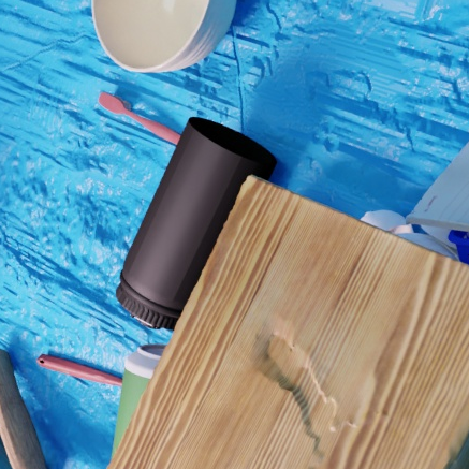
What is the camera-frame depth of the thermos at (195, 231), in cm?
89.7
